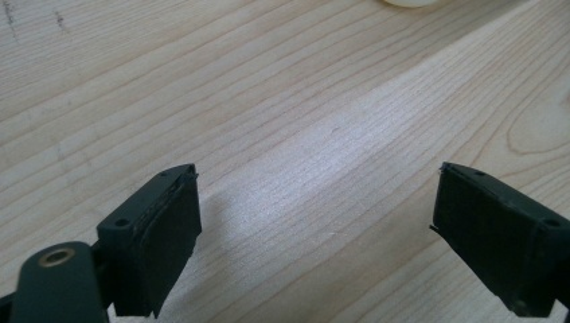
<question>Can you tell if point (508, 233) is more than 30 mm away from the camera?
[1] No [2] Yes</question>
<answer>[2]</answer>
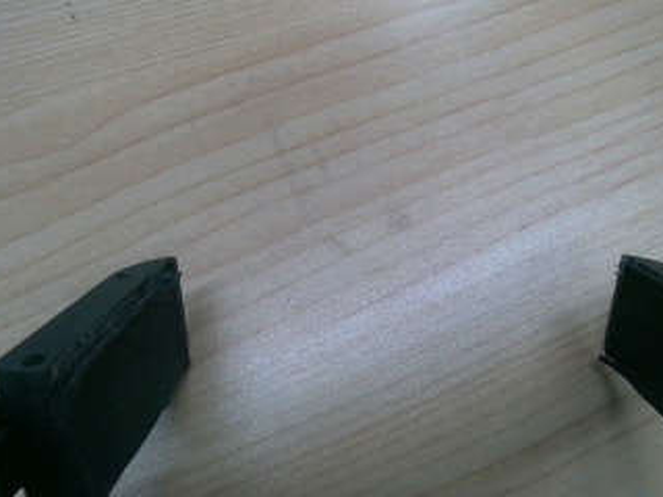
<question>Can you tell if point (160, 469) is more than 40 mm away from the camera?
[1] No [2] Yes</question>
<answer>[2]</answer>
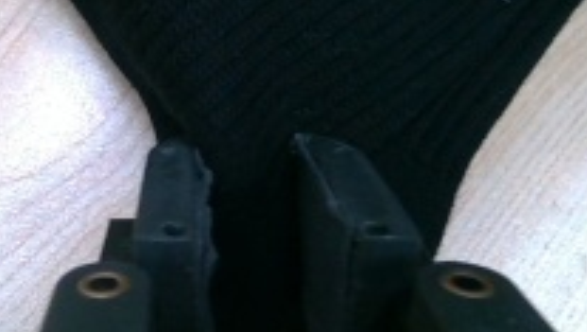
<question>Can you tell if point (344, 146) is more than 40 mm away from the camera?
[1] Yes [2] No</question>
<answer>[1]</answer>
